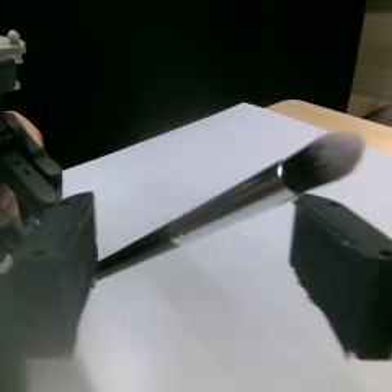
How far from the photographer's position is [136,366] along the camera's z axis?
24.0 centimetres

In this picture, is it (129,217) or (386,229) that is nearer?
(386,229)

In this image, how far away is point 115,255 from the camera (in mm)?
111

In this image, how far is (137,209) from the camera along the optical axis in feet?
1.287

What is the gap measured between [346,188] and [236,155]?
14.1 cm

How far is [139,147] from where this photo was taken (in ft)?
1.725

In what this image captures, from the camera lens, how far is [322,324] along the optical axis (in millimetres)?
252

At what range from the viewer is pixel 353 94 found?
1.656 meters

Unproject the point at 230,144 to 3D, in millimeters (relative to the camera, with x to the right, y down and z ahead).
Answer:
(46, -70, 488)

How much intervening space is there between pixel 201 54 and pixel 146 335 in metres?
0.788

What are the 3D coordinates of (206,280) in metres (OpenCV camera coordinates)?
(0.008, 0.070, 0.297)

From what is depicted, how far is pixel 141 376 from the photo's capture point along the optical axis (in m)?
0.234

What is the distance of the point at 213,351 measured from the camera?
9.59 inches

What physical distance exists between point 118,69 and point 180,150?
41.7cm

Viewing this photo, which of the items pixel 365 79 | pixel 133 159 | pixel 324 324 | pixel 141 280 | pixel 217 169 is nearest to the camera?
pixel 324 324

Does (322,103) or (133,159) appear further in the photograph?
(322,103)

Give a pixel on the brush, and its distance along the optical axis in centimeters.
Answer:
[226,209], 7.9 centimeters

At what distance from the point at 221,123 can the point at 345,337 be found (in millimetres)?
493
